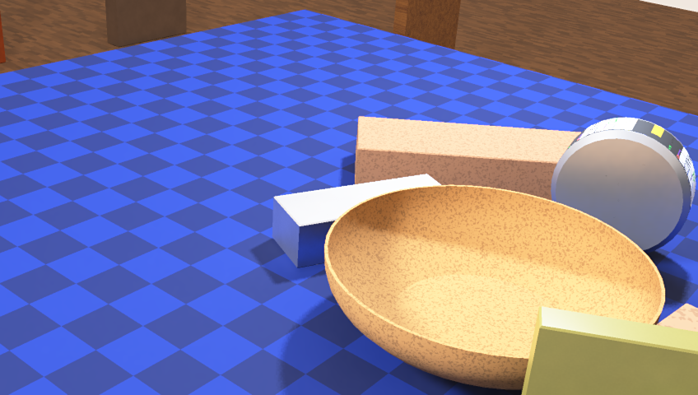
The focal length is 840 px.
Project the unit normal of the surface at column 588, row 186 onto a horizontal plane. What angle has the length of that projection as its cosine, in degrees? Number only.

0

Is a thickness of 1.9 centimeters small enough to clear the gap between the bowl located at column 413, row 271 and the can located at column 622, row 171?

yep

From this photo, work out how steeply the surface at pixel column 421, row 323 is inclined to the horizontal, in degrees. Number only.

0

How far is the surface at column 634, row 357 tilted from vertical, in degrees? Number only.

0

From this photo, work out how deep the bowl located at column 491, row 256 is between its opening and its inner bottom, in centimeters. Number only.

4.0

